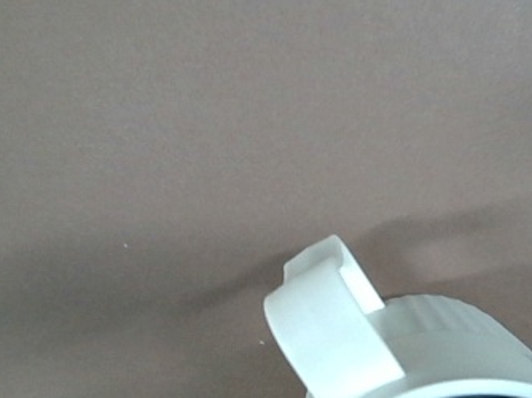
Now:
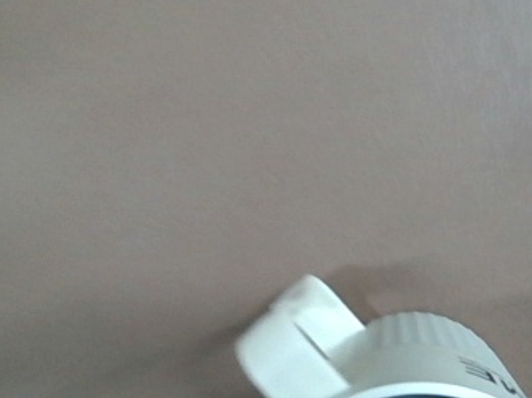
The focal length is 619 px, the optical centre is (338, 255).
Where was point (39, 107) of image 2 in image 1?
out of view
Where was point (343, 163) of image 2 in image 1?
out of view
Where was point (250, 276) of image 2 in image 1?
out of view
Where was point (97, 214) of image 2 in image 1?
out of view
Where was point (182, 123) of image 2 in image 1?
out of view
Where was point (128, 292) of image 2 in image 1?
out of view
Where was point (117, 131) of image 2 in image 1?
out of view
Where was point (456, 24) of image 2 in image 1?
out of view
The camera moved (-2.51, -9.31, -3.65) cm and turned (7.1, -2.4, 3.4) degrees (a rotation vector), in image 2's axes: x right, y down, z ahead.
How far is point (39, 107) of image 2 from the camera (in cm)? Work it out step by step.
In image 1: out of view, so can't triangulate
Depth by eye ≈ 24.4 cm
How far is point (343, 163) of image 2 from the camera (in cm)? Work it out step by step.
In image 1: out of view, so can't triangulate
Depth by eye ≈ 23.7 cm
